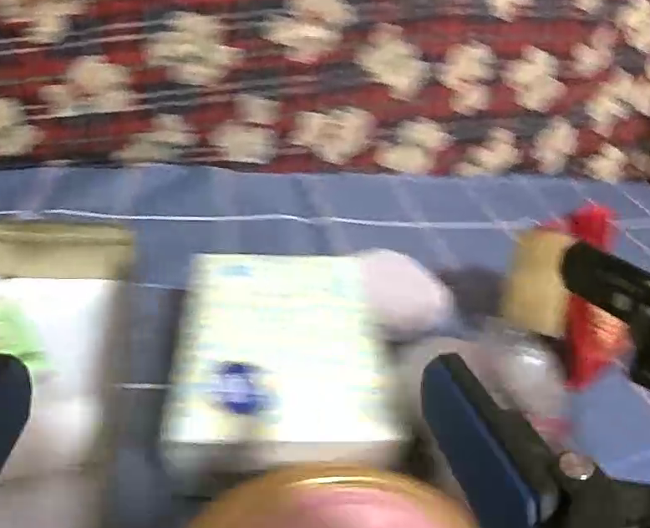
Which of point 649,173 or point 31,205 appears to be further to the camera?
point 649,173

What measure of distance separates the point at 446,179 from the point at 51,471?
0.487 metres

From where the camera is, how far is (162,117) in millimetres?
444

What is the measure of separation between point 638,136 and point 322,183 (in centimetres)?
48.6

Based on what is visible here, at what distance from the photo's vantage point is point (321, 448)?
0.192 m

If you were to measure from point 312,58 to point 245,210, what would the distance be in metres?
0.159

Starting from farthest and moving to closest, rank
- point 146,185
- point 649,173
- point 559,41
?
point 649,173, point 559,41, point 146,185

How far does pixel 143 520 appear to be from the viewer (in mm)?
193

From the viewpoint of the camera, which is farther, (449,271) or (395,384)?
(449,271)

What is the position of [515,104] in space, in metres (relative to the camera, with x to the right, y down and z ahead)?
(0.228, -0.176, 0.546)

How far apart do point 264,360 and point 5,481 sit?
13.1 cm

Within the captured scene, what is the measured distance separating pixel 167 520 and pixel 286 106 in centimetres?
38.9

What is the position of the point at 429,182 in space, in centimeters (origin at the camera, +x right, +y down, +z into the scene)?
(11.6, -8.6, 54.5)

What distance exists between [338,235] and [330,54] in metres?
0.175

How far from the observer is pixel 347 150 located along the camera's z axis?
0.530 meters

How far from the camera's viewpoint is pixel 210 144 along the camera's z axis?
48.0cm

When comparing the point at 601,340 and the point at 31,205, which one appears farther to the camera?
the point at 31,205

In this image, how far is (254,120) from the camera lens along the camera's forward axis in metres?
0.477

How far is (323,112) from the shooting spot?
0.494m

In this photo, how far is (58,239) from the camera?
287mm

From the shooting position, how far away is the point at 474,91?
1.724 ft

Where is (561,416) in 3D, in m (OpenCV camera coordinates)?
(0.148, 0.094, 0.281)

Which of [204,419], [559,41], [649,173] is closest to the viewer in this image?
[204,419]
